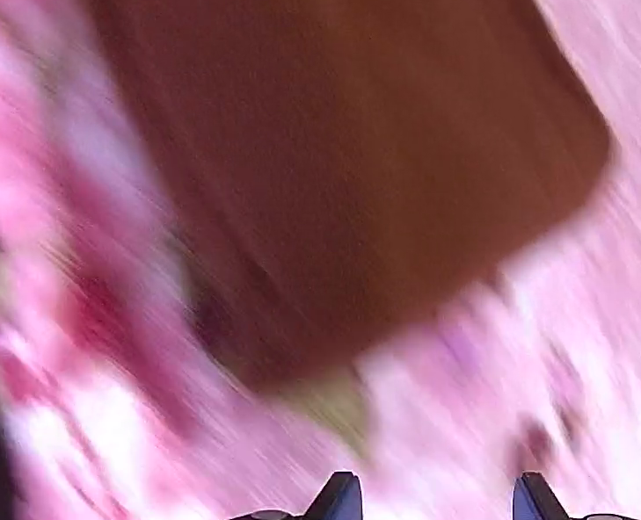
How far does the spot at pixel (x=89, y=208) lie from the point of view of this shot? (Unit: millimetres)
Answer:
160
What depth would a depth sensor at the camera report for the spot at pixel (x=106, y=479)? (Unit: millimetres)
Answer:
148
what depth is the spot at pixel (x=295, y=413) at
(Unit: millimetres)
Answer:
182
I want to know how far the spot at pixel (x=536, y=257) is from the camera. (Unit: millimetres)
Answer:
319
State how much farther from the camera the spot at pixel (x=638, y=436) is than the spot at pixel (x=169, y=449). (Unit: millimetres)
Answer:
198
